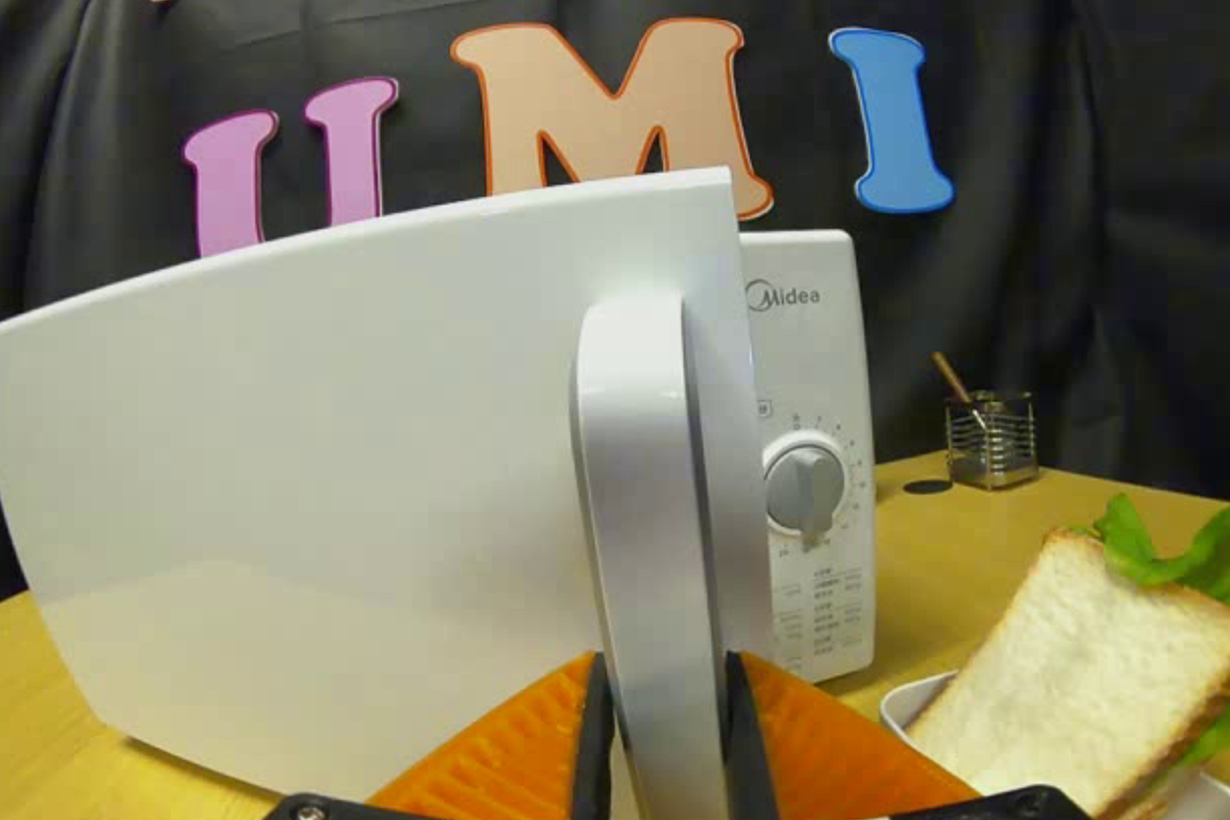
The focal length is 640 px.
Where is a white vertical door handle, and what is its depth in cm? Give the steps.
Position in the image: (646, 529)
Edges: (593, 573), (709, 562)
Apparent span = sqrt((709 - 593)^2 + (573 - 562)^2) = 117 px
Actual span: about 2.0 cm
Distance = focal length * actual span / apparent span = 640 * 2.0 / 117 = 10.9 cm
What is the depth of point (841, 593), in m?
0.266
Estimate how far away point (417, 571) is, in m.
0.134
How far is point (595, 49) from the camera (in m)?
0.664
